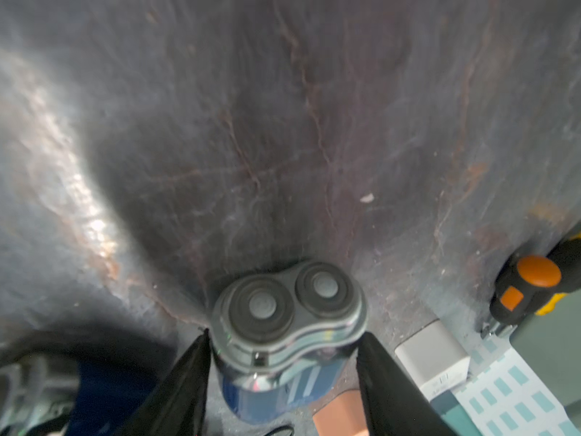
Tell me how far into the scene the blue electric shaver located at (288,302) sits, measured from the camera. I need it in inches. 3
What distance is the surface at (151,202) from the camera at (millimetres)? 63
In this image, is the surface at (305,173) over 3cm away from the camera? Yes.
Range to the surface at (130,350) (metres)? 0.09
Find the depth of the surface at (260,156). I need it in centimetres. 7
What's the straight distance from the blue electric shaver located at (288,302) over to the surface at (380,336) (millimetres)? 145
